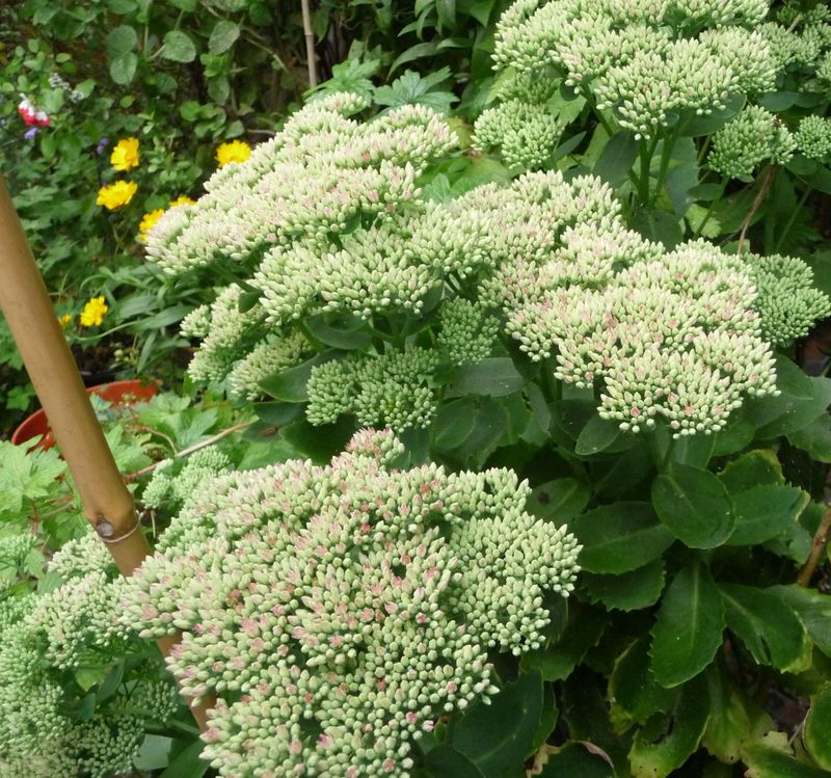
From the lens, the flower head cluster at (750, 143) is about 60.8 centimetres away.
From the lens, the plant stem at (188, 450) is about 68.7 centimetres away.
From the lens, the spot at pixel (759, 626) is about 52.0 centimetres away.
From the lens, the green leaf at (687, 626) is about 50.9 centimetres away.
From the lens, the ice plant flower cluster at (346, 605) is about 42.9 centimetres away.
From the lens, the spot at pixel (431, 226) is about 49.9 centimetres away.
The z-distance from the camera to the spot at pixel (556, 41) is 56.6 centimetres.
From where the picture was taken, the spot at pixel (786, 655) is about 50.5 centimetres away.
